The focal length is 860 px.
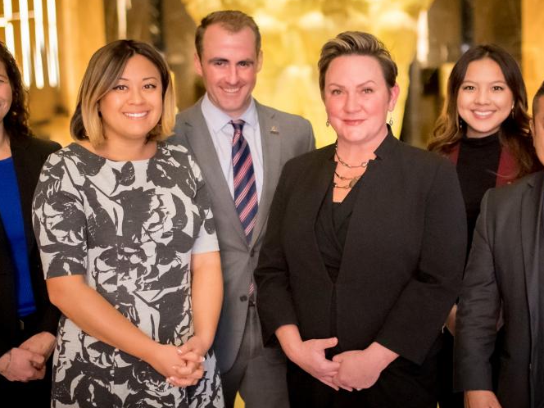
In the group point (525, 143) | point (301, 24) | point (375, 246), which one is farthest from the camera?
point (301, 24)

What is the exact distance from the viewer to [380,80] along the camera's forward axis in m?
2.01

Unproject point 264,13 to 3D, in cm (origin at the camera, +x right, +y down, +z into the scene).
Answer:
(-6, -145, 652)

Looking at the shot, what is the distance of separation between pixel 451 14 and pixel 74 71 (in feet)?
11.3

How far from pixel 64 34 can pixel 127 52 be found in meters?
6.04

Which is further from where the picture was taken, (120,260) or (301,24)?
(301,24)

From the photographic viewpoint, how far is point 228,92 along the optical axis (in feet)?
8.12

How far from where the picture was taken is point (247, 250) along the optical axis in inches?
97.3

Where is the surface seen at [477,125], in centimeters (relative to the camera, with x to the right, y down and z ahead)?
(61, -23, 249)

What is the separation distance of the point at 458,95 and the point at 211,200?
80 cm

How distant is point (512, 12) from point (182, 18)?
299cm

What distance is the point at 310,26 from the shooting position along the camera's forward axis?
646cm

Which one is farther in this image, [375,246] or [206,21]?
[206,21]

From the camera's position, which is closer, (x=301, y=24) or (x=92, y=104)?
(x=92, y=104)

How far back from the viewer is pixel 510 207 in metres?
2.00

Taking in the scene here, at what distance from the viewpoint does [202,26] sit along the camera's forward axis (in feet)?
8.33

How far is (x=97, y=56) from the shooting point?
2106mm

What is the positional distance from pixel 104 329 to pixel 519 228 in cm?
99

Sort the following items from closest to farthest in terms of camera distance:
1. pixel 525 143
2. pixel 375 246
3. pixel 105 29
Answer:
pixel 375 246
pixel 525 143
pixel 105 29

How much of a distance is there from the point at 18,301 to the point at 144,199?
588mm

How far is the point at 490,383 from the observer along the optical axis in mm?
2022

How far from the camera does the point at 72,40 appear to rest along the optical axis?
7.95m

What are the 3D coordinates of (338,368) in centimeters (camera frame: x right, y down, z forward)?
(16, 39, 201)
